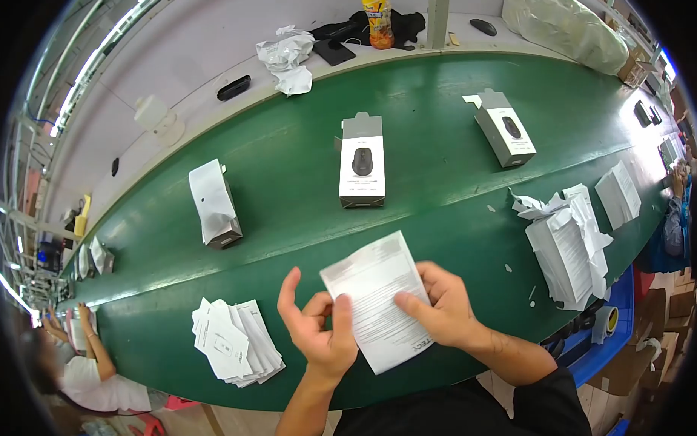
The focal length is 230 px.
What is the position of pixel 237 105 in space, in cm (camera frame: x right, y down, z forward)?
(-30.3, -31.0, 53.0)

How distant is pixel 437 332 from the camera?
21.6 cm

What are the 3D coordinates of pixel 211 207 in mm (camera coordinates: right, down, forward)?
(-239, -20, 352)

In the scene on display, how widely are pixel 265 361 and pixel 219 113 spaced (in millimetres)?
627

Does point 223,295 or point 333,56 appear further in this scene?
point 333,56

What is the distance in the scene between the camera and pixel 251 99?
523 millimetres

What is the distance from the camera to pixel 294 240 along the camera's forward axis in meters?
0.403

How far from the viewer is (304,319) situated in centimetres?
21.9

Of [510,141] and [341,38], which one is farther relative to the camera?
[341,38]

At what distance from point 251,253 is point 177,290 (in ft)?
0.762

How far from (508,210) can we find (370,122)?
0.955ft

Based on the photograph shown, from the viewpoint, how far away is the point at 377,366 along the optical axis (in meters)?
0.232

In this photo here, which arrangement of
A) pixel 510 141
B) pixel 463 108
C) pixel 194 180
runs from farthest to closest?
pixel 463 108, pixel 194 180, pixel 510 141

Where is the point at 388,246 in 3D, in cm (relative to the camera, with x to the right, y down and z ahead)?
(4.4, 3.1, 25.2)

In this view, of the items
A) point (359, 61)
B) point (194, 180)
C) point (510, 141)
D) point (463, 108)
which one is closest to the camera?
point (510, 141)

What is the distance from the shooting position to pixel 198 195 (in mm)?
363

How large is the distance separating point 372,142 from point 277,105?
291mm

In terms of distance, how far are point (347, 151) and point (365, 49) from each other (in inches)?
14.63

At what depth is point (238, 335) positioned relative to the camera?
0.995 ft

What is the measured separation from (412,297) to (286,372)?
277 mm

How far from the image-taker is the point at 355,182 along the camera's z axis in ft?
1.171

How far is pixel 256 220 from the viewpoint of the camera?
44.4cm

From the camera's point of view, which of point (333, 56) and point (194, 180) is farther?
point (333, 56)
